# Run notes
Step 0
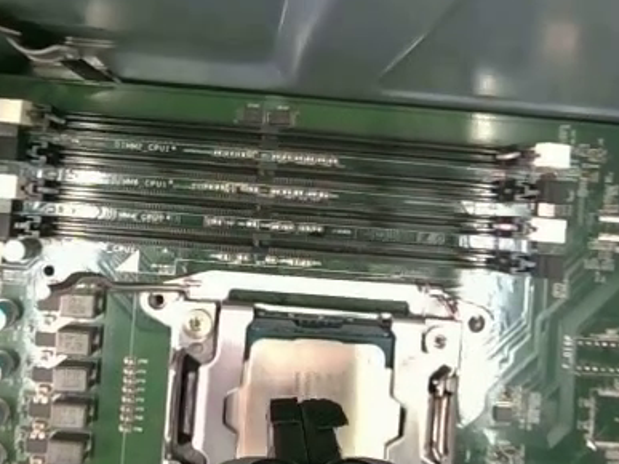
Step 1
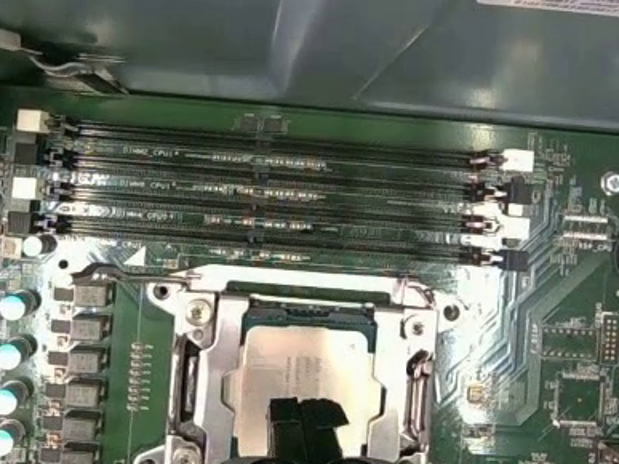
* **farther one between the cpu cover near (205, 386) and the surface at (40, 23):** the cpu cover near (205, 386)
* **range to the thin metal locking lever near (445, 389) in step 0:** 187 millimetres
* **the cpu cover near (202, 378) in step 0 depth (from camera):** 180 millimetres
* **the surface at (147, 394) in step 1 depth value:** 203 millimetres
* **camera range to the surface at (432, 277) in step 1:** 212 millimetres
